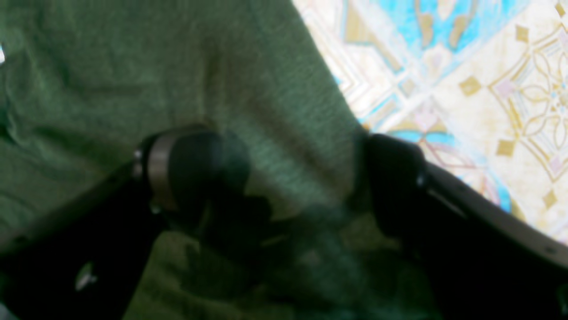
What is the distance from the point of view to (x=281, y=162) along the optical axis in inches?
3.87

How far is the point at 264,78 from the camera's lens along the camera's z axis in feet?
0.319

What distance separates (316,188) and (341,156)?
0.016m

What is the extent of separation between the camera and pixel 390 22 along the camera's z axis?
115 mm

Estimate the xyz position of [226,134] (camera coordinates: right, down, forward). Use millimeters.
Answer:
(-24, -11, 101)

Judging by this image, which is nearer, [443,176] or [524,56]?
[443,176]

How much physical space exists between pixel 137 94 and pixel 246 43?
0.051 meters

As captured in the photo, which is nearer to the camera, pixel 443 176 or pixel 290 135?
pixel 443 176

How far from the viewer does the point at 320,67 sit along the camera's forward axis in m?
0.104

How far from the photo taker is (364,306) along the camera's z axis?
101 millimetres

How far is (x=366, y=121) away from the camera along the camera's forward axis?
111mm

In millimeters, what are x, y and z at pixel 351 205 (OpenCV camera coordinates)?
(27, 18, 98)

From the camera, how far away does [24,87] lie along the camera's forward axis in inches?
4.16

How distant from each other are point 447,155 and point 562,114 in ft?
0.178

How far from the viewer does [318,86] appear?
0.321 ft

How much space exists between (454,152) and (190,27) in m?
0.132

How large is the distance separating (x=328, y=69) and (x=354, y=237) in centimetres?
7.3

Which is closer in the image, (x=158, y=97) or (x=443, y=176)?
(x=443, y=176)

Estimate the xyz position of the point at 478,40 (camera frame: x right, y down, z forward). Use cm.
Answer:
(9.0, -5.6, 11.2)

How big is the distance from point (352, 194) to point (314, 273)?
36 mm

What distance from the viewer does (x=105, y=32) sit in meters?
0.102
